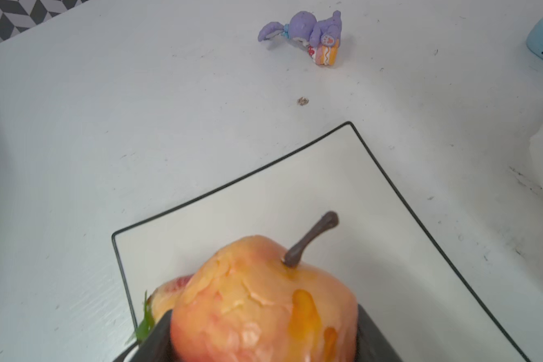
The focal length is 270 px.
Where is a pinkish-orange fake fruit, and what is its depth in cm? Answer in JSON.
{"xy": [262, 315], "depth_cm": 6.8}
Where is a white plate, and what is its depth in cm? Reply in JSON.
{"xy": [379, 252], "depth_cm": 20.8}
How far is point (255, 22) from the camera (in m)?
0.34
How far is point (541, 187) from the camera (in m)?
0.22
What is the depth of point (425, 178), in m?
0.23
